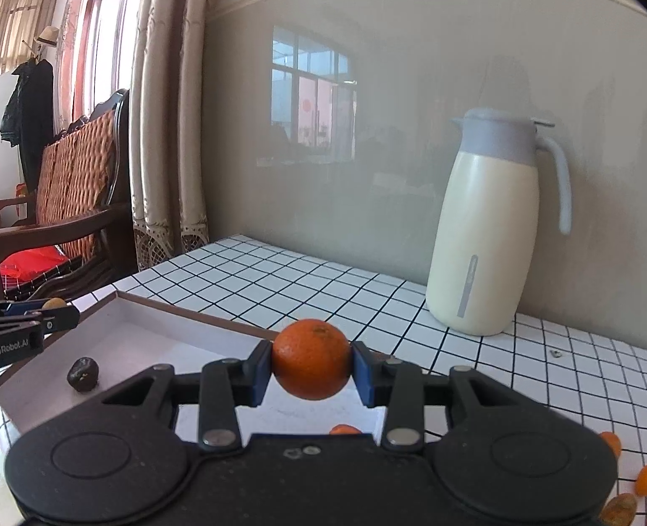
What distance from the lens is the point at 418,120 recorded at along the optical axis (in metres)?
0.43

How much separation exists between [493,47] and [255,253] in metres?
0.55

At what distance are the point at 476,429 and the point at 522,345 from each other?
1.208 feet

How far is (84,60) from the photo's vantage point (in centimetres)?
119.7

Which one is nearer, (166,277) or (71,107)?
(166,277)

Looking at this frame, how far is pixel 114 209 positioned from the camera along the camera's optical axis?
0.67 metres

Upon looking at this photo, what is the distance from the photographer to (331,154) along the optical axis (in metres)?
0.53

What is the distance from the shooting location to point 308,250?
613 mm

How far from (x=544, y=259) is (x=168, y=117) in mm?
770

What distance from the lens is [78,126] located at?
100.1 centimetres

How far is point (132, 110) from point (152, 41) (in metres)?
0.17

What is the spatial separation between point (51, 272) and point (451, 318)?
98.3 cm

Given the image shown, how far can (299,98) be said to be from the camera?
0.53 m

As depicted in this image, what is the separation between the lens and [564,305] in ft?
1.25

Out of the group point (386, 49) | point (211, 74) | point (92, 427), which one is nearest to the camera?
point (92, 427)

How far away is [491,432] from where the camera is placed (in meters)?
0.05

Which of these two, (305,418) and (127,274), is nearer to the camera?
(305,418)

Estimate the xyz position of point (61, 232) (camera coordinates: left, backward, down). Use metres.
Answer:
(0.612, -0.544, -0.079)

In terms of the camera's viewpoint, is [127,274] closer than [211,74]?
No

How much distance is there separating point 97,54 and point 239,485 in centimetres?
217.4

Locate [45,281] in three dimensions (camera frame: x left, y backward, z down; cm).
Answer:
(77.2, -61.4, 4.3)

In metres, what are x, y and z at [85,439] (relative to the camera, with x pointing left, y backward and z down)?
(0.049, -0.043, 0.036)

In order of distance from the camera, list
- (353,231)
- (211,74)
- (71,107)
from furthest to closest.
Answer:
(71,107), (211,74), (353,231)
